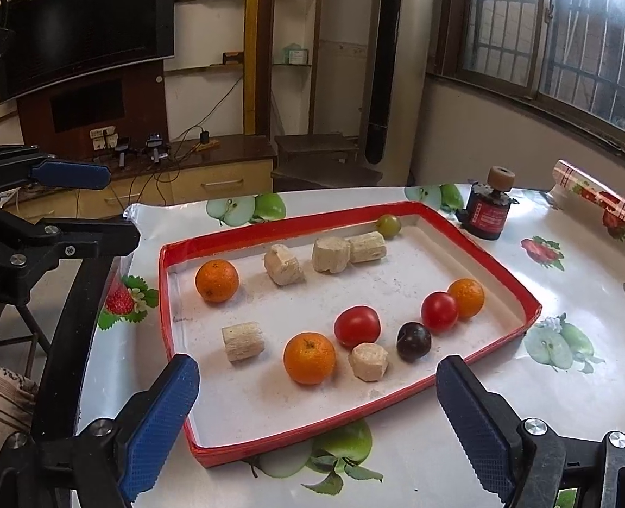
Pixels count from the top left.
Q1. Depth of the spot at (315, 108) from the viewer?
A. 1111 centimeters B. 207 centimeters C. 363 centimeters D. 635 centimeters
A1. B

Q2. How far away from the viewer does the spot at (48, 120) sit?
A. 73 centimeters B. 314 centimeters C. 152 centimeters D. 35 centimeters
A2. C

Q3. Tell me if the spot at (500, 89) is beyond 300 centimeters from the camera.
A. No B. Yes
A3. A

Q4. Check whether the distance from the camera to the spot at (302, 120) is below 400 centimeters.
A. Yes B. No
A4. A

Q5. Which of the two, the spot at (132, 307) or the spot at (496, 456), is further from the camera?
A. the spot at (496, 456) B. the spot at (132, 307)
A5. B

